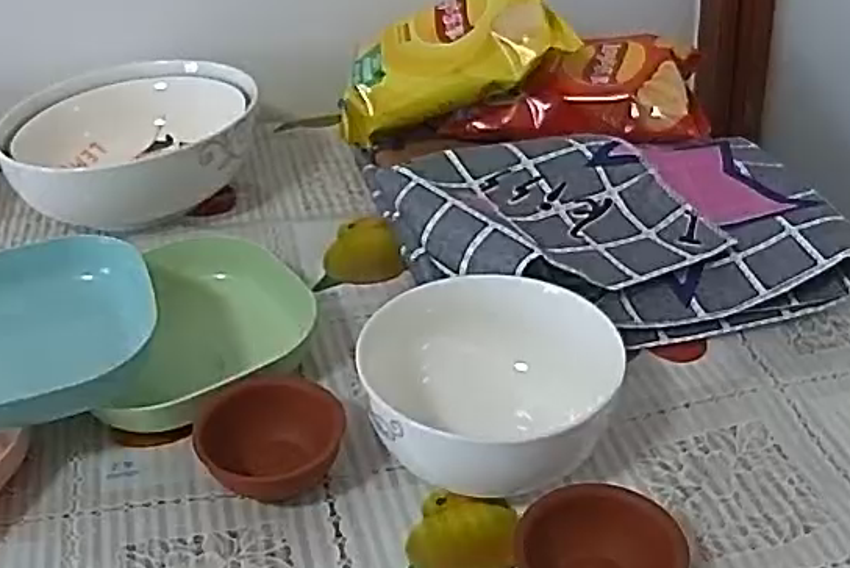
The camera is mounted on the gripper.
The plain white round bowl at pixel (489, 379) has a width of 4.6 inches.
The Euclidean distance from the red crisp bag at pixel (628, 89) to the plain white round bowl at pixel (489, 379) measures 11.8 inches.
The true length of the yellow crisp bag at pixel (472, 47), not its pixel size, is 6.7 inches.
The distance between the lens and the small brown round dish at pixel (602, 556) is 15.5 inches.
